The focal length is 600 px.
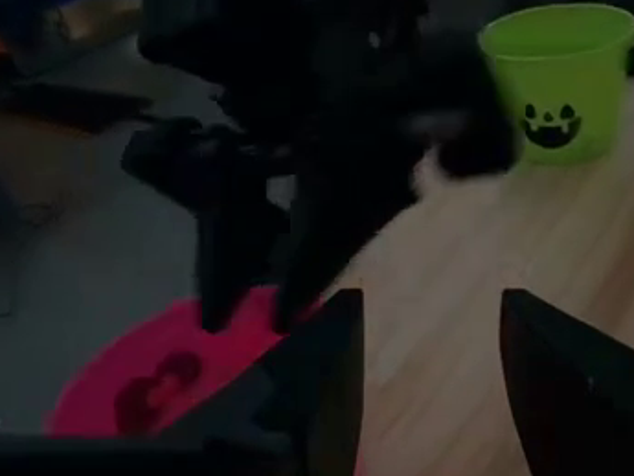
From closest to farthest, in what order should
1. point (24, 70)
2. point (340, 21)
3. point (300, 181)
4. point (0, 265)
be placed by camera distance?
point (300, 181)
point (340, 21)
point (0, 265)
point (24, 70)

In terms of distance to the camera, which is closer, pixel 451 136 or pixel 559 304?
pixel 451 136

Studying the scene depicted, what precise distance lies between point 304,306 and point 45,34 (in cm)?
527.7

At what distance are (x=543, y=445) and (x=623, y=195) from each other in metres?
0.490

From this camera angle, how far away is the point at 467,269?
48.6cm

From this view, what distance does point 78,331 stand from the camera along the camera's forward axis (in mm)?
1989

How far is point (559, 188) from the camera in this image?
0.540 metres

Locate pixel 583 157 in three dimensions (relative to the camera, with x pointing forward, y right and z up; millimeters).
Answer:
(555, 261, 79)

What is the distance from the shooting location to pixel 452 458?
0.356 m

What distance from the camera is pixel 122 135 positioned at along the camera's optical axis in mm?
3277

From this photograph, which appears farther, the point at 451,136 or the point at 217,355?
the point at 217,355

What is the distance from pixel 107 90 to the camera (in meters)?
3.946

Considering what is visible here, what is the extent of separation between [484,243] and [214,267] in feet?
1.016

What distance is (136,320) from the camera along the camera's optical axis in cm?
196.0

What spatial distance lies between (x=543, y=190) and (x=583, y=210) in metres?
0.050

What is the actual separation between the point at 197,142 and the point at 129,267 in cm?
203.5

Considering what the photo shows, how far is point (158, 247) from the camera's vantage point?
227.9 cm

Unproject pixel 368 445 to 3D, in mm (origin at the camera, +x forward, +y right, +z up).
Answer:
(381, 34, -132)

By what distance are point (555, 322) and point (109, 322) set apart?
2.040 metres

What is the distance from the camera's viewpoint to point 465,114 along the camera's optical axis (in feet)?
0.670

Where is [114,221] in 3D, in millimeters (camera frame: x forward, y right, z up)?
(2521, -813, 69)

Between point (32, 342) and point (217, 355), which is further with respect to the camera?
point (32, 342)

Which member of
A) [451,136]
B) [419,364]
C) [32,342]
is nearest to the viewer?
[451,136]
